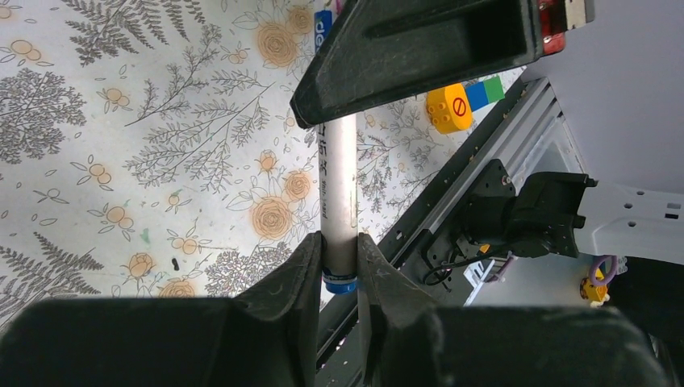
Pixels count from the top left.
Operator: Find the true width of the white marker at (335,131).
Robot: 1.4 cm
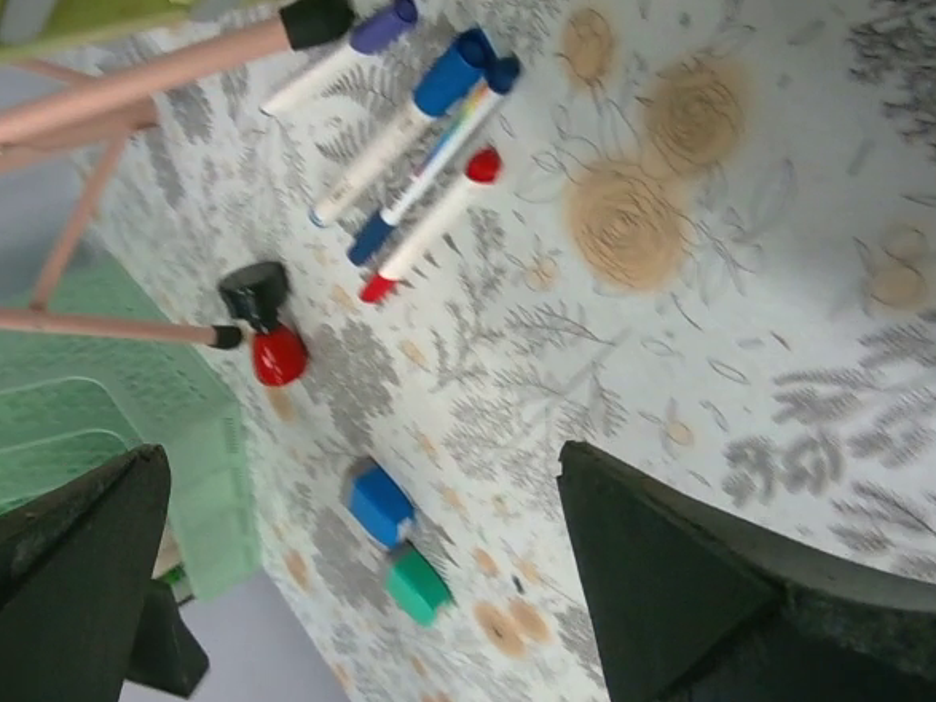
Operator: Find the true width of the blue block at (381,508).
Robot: 4.5 cm
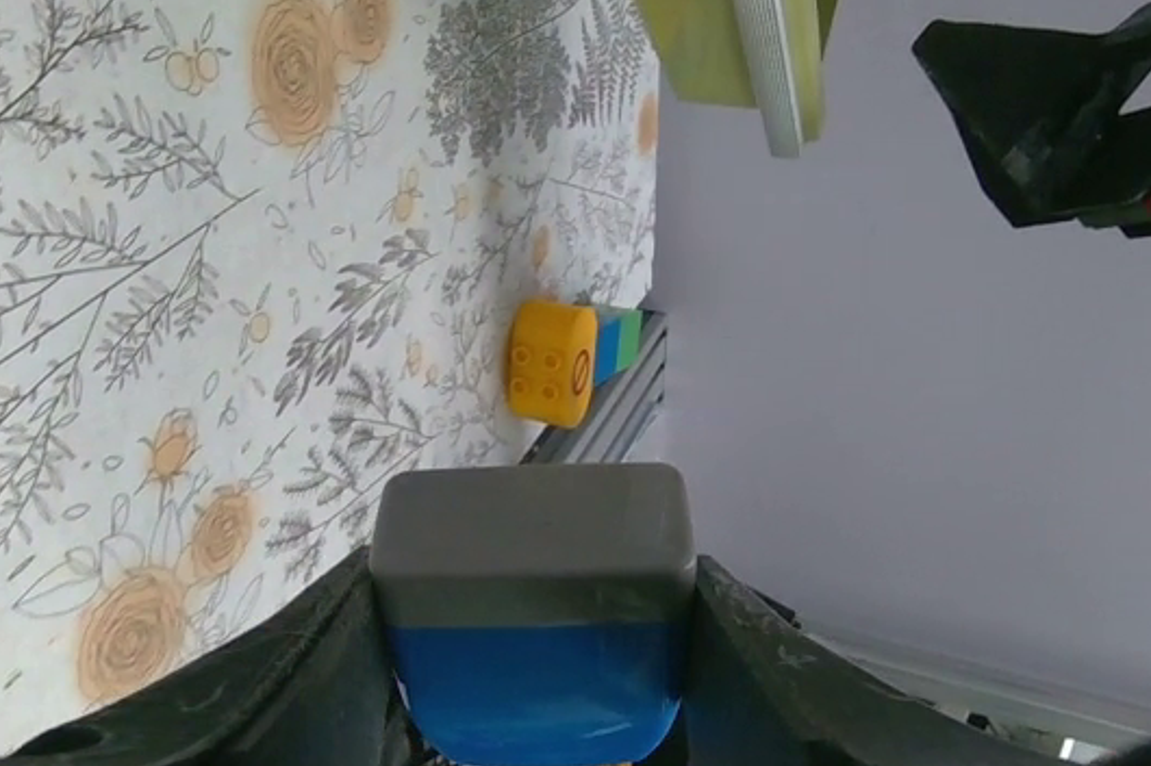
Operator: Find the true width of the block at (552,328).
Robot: 4.3 cm
